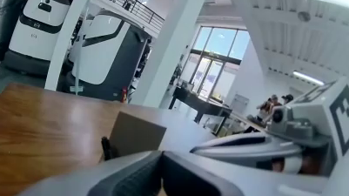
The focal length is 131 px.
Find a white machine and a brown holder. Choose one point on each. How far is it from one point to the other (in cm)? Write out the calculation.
White machine: pixel (42, 34), depth ≈ 116.9 cm
Brown holder: pixel (136, 134), depth ≈ 19.8 cm
Offset across the image ≈ 145.0 cm
Depth offset = 116.9 - 19.8 = 97.1 cm
Total distance = sqrt(offset across the image^2 + depth offset^2) = sqrt(145.0^2 + 97.1^2) = 174.5 cm
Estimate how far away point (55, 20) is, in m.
1.215
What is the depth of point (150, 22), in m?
6.560
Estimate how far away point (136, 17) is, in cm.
599.5
